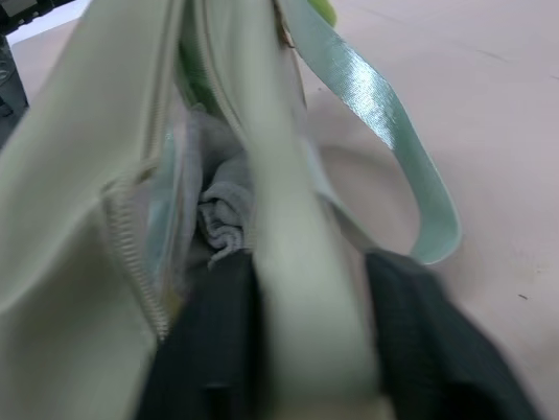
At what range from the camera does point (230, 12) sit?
0.421ft

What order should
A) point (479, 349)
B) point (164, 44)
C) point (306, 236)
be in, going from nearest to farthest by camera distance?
point (479, 349) → point (306, 236) → point (164, 44)

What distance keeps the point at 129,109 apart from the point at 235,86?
3.0 centimetres

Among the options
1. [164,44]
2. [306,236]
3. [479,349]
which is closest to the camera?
[479,349]

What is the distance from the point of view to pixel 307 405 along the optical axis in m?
0.074

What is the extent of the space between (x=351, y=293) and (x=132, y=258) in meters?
0.045

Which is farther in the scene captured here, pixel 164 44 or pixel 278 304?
pixel 164 44

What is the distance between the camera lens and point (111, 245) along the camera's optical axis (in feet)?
0.273

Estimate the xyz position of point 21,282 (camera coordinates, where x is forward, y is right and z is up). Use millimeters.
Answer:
(80, -51, -14)

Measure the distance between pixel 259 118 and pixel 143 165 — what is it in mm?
32

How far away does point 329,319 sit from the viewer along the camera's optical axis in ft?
0.243

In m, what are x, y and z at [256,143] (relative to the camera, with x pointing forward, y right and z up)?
(0.104, -0.006, 0.016)

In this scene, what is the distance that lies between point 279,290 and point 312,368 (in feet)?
0.049

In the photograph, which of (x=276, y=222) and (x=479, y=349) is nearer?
(x=479, y=349)

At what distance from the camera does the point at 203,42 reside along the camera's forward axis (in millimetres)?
124

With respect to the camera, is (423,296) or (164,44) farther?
(164,44)

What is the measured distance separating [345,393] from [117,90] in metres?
0.088

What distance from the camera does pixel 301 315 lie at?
0.244 ft

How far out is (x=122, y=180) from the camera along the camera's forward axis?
90mm

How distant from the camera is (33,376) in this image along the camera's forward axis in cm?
7.8

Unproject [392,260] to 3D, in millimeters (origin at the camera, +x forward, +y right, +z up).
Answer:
(83, 23, -10)

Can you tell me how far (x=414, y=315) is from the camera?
0.068 metres

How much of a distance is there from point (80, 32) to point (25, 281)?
0.069 meters
